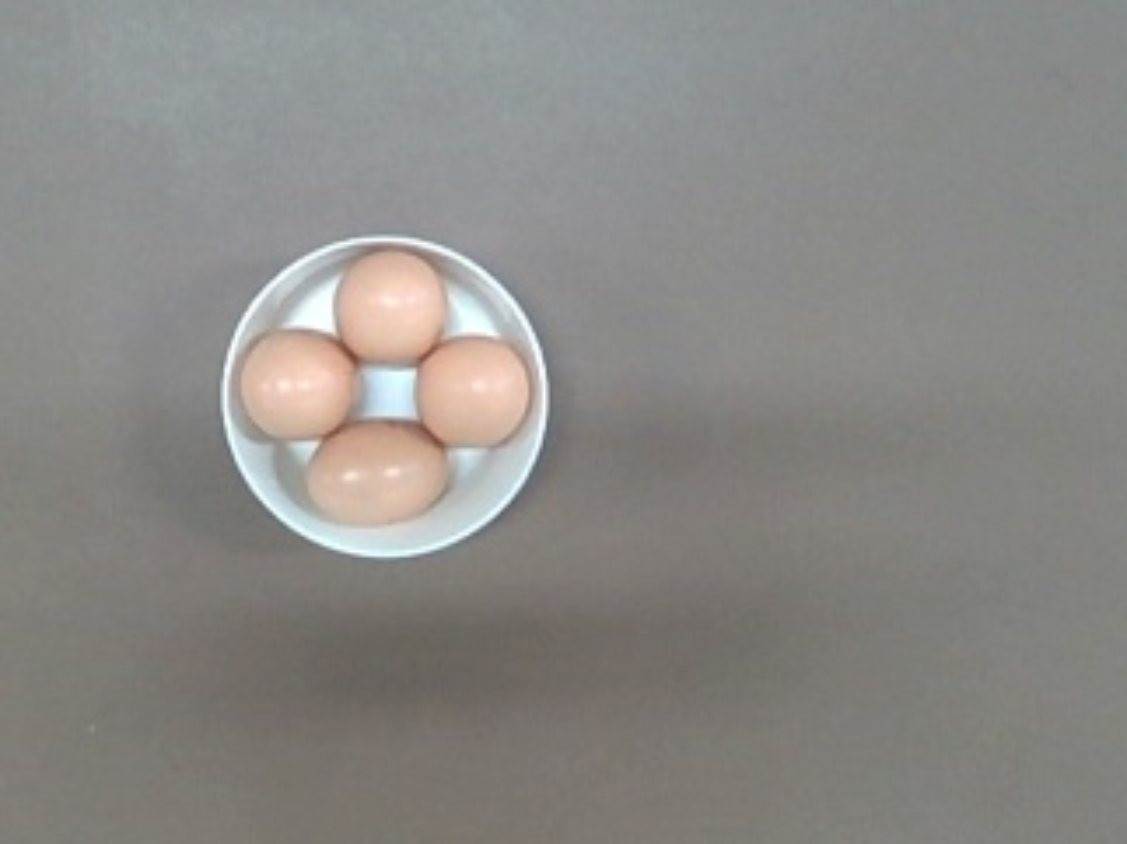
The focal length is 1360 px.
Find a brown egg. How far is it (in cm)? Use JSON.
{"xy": [376, 474], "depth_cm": 50.5}
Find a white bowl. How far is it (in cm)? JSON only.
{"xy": [299, 299], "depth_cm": 52.1}
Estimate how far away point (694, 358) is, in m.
0.536
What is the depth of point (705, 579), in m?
0.555
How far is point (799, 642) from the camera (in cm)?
56.0
